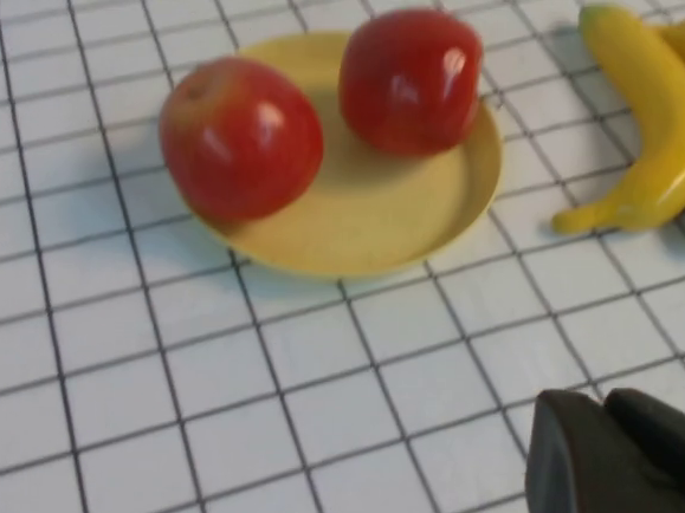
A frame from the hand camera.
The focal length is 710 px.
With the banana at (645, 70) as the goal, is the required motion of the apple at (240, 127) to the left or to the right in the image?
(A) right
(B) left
A
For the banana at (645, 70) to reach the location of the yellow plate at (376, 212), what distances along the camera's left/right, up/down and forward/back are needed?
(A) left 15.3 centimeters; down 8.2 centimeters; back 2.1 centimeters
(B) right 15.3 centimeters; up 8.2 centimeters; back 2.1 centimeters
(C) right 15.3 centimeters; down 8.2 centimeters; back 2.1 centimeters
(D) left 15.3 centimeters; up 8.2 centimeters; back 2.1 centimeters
A
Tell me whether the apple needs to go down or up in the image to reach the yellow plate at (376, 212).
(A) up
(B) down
B
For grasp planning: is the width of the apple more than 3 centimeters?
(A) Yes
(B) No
A
